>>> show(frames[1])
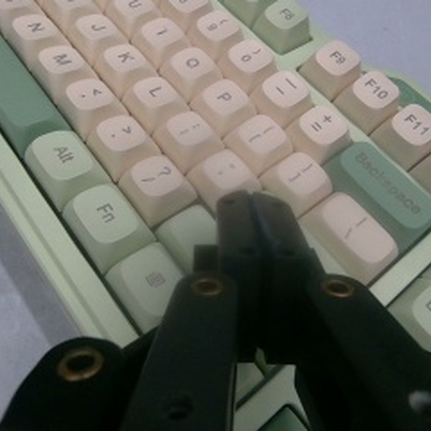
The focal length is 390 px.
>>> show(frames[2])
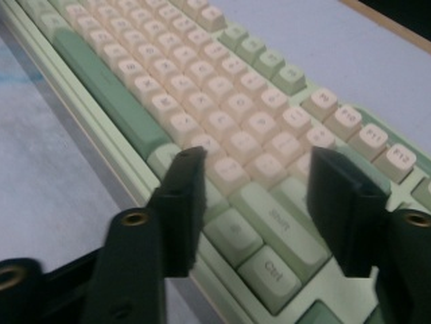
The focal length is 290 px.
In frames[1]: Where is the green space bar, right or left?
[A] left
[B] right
A

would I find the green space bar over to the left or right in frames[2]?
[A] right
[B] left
B

